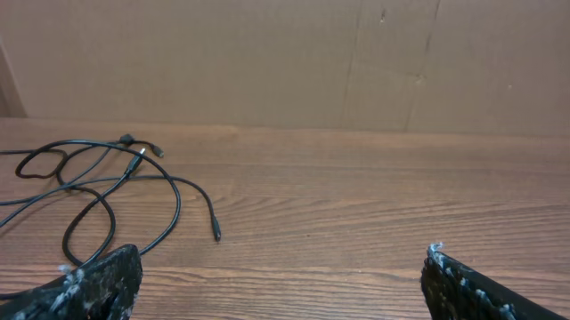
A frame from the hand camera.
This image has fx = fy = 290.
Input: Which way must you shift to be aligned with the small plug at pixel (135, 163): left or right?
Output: left
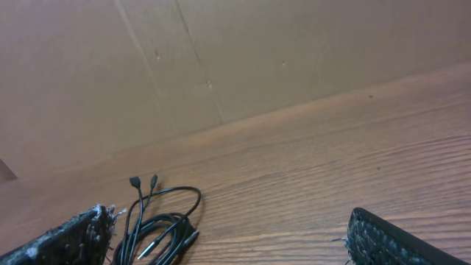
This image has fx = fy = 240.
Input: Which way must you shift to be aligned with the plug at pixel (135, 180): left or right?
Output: left
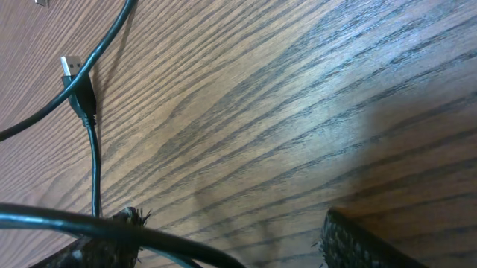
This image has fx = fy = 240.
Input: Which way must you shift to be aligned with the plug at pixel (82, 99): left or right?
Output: left
